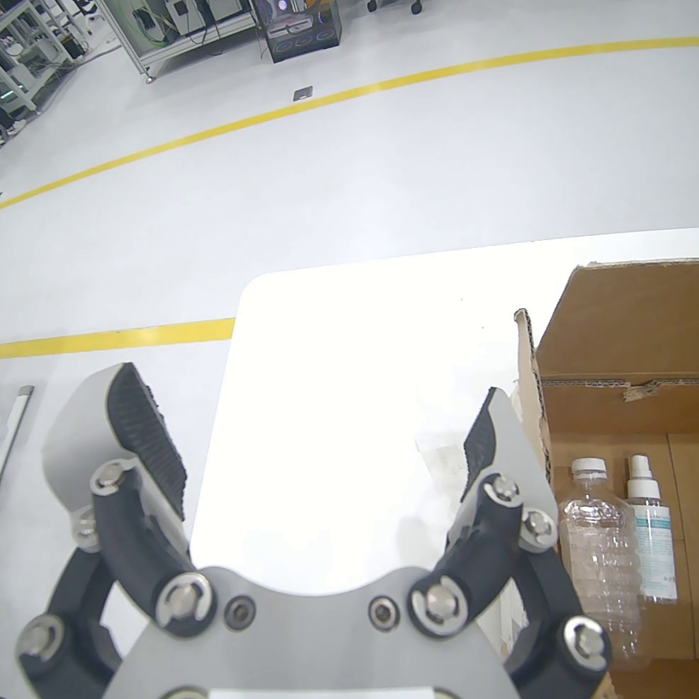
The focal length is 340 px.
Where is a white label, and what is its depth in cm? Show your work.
Pixel: (654, 520)
Opposite edges: (650, 506), (661, 599)
Size in the image = sqrt((661 - 650)^2 + (599 - 506)^2) = 94 px
Physical size ≈ 8.3 cm
Depth = focal length * physical size / size in the image = 340 * 8.3 / 94 = 30.0 cm
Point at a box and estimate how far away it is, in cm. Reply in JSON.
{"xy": [657, 359], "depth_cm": 22.3}
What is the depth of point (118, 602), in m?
1.04
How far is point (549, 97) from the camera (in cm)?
143.9
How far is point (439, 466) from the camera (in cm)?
40.9
